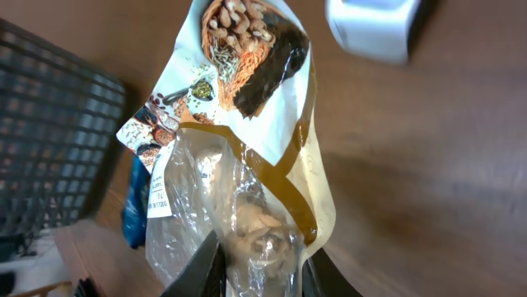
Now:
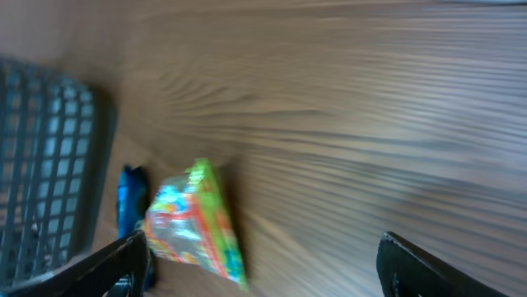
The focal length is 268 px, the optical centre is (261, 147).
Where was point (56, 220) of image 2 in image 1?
[77, 182]
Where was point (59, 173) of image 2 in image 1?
[88, 144]
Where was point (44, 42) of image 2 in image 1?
[85, 44]
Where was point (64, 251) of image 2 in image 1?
[76, 210]
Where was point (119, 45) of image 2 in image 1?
[151, 55]
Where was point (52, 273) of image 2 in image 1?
[63, 227]
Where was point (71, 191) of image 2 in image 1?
[93, 161]
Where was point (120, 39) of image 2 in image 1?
[153, 50]
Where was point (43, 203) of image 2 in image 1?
[71, 165]
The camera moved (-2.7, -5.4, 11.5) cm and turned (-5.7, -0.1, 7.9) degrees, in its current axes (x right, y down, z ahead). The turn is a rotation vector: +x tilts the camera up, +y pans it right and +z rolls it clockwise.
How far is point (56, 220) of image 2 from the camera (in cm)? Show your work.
Match in image 1: (77, 182)
Lens distortion: small
Without the rotation = (77, 182) rotated by (5.7, 0.1, -7.9) degrees = (85, 180)
Disparity in y = 180 - 220 = -40 px
Pixels from centre = 180 - 147 = 33 px
Depth = (focal length * move down - pixels from centre * move ahead) / disparity = (268 * (-5.4) - 33 * 11.5) / (-40) = (-1447.2 - 379.5) / (-40) = -1826.7 / (-40) = 45.7 cm
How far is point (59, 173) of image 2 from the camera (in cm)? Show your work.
Match in image 1: (88, 144)
Lens distortion: small
Without the rotation = (88, 144) rotated by (5.7, 0.1, -7.9) degrees = (88, 141)
Disparity in y = 141 - 173 = -32 px
Pixels from centre = 141 - 147 = -6 px
Depth = (focal length * move down - pixels from centre * move ahead) / disparity = (268 * (-5.4) - (-6) * 11.5) / (-32) = (-1447.2 - (-69)) / (-32) = -1378.2 / (-32) = 43.1 cm
